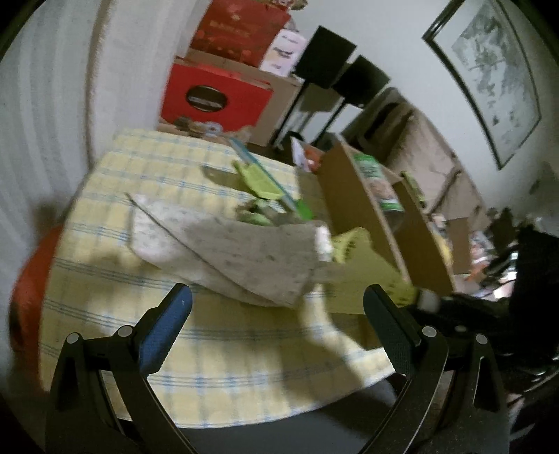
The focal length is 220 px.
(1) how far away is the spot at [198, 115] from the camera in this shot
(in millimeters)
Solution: Approximately 514 mm.
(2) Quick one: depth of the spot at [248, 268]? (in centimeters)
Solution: Estimated at 22.8 cm.
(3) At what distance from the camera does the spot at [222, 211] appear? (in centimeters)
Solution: 27.4 cm, roughly.
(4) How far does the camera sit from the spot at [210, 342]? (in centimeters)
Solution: Looks like 17.6 cm.
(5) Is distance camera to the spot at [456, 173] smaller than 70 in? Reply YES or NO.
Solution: YES
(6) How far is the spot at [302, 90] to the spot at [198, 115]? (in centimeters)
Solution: roughly 46.1 cm
